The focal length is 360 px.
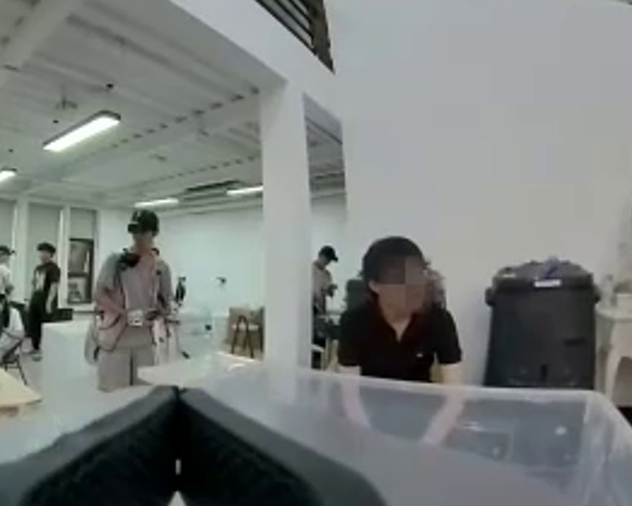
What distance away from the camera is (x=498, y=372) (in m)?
2.039

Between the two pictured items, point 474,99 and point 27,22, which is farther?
point 474,99

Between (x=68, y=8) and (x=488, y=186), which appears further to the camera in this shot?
(x=488, y=186)

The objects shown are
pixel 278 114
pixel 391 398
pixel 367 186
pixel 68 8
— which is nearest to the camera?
pixel 391 398

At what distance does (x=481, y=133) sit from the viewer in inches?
106.15

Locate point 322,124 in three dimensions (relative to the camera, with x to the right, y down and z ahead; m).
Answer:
(0.091, -1.123, 3.181)

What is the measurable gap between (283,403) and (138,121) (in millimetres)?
3400

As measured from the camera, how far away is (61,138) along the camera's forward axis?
2.548 m

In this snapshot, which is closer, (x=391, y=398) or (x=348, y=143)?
(x=391, y=398)

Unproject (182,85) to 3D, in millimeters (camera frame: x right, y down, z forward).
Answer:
(-1022, -1378, 2634)

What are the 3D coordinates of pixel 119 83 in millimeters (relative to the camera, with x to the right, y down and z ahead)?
(-1487, -1370, 2394)

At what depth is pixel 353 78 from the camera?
3109 mm

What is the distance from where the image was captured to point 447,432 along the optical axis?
0.587 m

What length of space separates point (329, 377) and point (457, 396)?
0.707 feet

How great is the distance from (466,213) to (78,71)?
10.023 ft

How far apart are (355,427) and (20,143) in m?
4.397

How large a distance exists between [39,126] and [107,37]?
1744mm

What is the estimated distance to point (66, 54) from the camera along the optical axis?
1.851 meters

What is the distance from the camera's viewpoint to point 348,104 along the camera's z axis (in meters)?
3.126

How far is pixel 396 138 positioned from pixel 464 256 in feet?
3.378

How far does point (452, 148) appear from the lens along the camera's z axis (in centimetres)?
278.3

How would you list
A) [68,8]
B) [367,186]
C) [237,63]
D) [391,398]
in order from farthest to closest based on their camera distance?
1. [367,186]
2. [237,63]
3. [68,8]
4. [391,398]

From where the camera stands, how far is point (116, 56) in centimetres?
203.8
